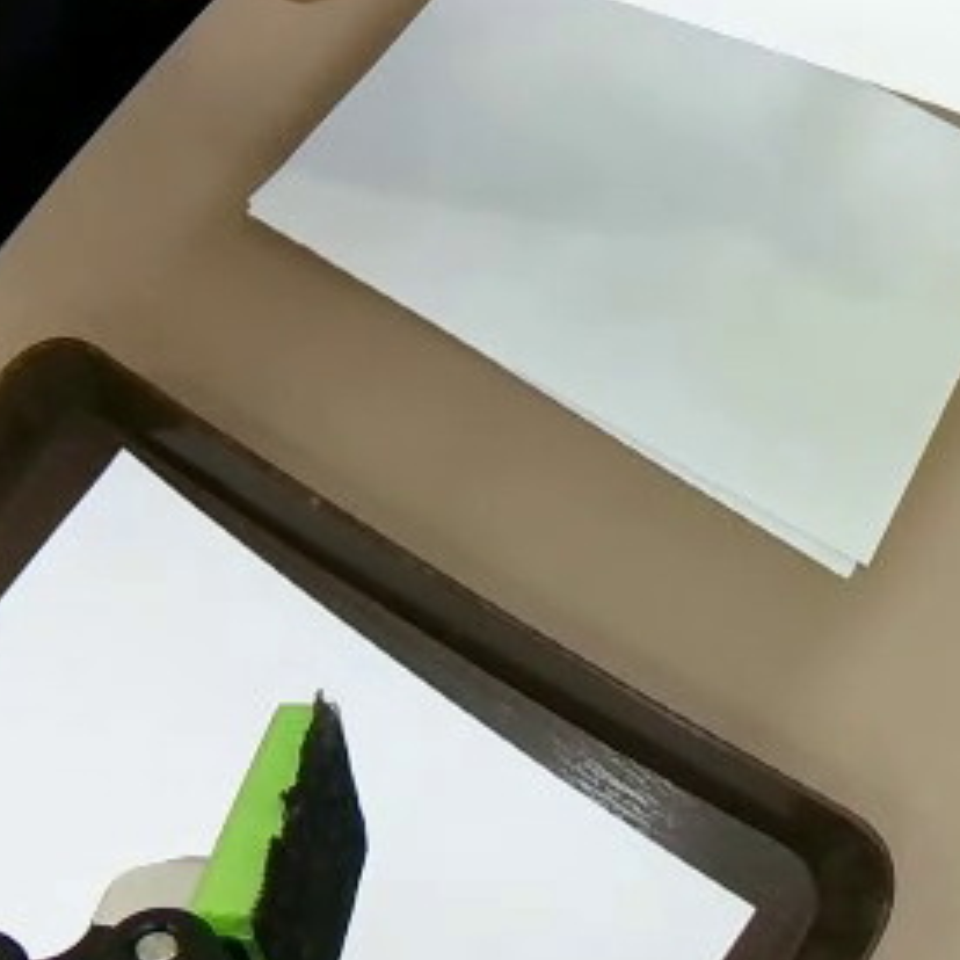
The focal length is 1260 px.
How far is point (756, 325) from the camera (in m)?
0.521
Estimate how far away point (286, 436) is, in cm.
48.0
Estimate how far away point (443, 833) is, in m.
0.419
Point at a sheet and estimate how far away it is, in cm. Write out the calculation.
Location: (711, 238)
Edges: (395, 48), (955, 380)
Size in pixels = sqrt((955 - 395)^2 + (380 - 48)^2) = 651 px
Actual size ≈ 29.1 cm
Distance from the camera = focal length * actual size / size in pixels = 1260 * 29.1 / 651 = 56.3 cm
